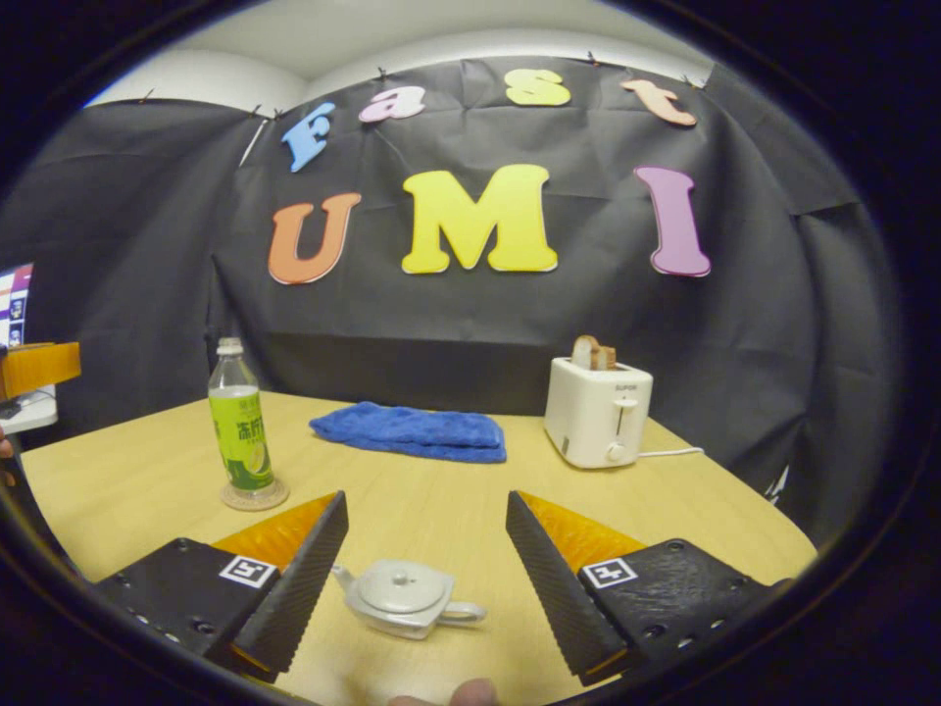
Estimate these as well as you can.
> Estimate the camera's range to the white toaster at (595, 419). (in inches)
15.4
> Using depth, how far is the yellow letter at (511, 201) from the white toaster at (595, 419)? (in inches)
21.1
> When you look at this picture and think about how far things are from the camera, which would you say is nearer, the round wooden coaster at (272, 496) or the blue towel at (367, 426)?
round wooden coaster
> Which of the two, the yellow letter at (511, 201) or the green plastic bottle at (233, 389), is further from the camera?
yellow letter
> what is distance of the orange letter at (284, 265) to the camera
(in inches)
31.3
